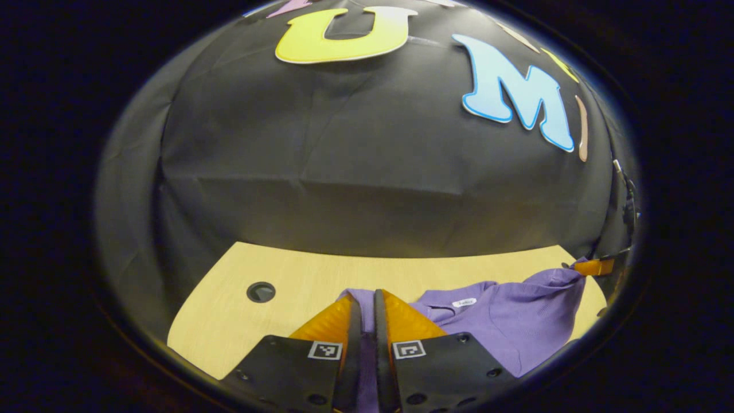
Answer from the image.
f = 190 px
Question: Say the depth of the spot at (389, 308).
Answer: around 10.7 centimeters

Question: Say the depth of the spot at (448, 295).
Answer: around 29.3 centimeters

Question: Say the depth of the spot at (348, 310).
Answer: around 10.6 centimeters

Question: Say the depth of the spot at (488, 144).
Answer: around 29.6 centimeters

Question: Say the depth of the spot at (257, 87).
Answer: around 27.1 centimeters

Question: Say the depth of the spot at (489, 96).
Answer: around 24.7 centimeters

